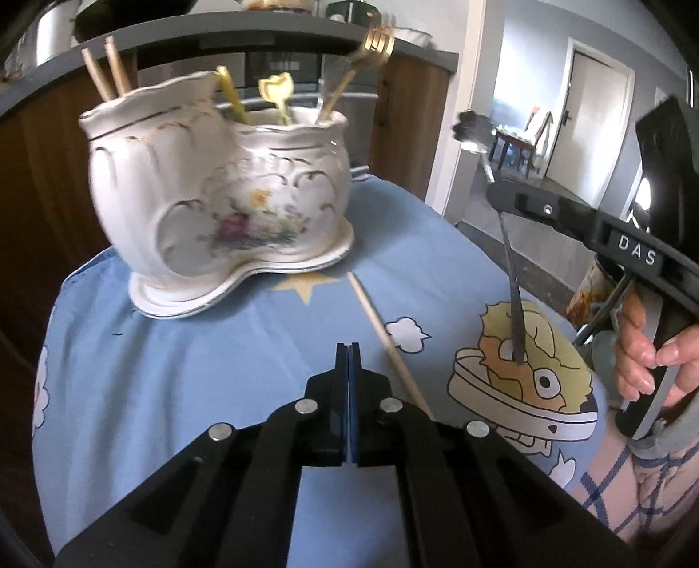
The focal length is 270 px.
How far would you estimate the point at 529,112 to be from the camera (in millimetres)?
2198

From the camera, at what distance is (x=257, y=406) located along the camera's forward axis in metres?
0.134

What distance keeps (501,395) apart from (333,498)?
122 millimetres

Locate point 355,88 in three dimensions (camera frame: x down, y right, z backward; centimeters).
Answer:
(-50.1, 1.8, -56.9)

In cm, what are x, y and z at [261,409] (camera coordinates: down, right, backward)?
(6.9, -4.8, -13.3)

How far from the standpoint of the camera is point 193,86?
0.088 metres

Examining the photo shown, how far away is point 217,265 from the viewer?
6.35 inches

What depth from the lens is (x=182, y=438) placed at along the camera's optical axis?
0.110 meters

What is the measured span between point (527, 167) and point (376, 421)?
133.03 inches

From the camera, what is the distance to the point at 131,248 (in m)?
0.114

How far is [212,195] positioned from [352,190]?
0.214 m

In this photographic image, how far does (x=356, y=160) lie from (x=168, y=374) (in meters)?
0.738

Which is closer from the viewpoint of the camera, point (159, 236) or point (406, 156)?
point (159, 236)

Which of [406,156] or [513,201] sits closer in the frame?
[513,201]

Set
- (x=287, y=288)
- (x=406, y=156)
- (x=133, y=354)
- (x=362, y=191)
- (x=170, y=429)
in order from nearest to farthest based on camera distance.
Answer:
1. (x=170, y=429)
2. (x=133, y=354)
3. (x=287, y=288)
4. (x=362, y=191)
5. (x=406, y=156)

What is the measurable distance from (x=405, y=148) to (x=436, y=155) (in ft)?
0.818

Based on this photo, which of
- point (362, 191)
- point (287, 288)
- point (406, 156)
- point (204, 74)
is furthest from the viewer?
point (406, 156)

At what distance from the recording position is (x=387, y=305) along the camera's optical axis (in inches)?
7.87

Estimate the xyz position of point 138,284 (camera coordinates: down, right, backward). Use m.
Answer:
(0.000, -0.158, -0.160)

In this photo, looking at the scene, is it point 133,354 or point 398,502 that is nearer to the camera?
point 398,502

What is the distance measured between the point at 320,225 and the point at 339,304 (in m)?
0.058

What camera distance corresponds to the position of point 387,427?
71mm

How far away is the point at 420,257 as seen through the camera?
0.245 m
